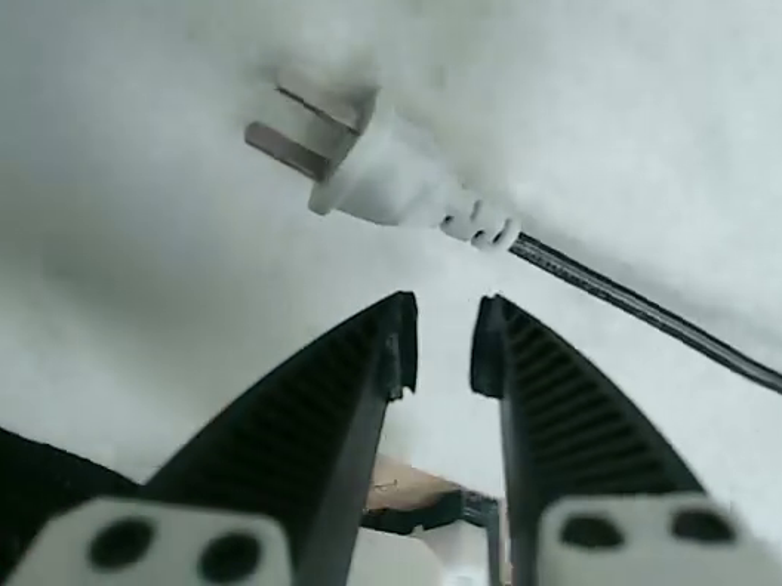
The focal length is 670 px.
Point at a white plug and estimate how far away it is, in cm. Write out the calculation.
Location: (388, 175)
Edges: (349, 213), (424, 129)
Size in the image = sqrt((424 - 349)**2 + (213 - 129)**2) = 113 px
Real size ~ 2.4 cm
Depth = focal length * real size / size in the image = 670 * 2.4 / 113 = 14.2 cm
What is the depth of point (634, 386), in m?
0.174
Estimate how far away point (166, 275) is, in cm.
17.0
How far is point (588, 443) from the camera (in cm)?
9.2
